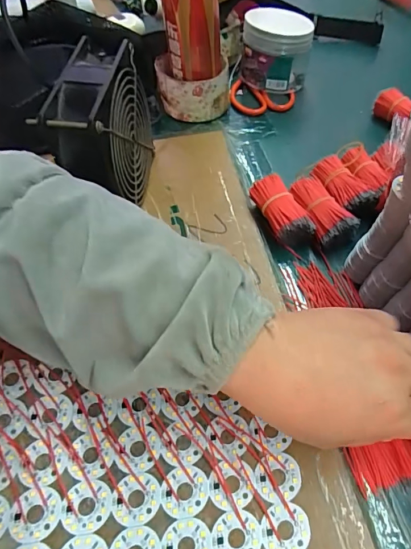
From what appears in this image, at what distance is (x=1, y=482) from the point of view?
0.284 m

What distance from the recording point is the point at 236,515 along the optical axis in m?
0.253

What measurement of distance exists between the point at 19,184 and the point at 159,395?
0.541 feet

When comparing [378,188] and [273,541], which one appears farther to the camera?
[378,188]

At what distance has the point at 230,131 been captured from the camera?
48.7 cm

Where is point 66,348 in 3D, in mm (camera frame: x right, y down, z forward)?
(-75, 43, 245)

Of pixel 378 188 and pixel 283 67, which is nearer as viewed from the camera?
pixel 378 188

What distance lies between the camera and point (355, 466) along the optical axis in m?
0.261

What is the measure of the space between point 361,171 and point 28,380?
1.124ft

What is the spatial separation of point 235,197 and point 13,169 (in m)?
0.216

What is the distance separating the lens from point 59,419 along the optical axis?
0.303 m

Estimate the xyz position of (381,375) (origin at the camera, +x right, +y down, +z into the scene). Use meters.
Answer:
(0.095, 0.054, 0.202)

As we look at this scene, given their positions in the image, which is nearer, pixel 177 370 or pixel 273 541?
pixel 177 370

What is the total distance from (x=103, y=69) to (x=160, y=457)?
29.7cm

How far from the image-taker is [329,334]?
8.55 inches

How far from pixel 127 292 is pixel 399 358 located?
0.153 meters

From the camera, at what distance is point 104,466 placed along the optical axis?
28.1 cm

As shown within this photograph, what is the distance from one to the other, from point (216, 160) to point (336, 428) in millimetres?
325

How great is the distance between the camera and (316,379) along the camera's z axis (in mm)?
204

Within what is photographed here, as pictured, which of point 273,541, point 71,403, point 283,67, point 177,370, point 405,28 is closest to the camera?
point 177,370

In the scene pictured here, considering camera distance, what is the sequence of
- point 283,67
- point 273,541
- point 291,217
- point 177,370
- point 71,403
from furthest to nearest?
point 283,67 → point 291,217 → point 71,403 → point 273,541 → point 177,370

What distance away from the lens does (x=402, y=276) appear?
0.293 metres

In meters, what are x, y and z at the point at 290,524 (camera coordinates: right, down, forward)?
(0.055, 0.159, 0.246)
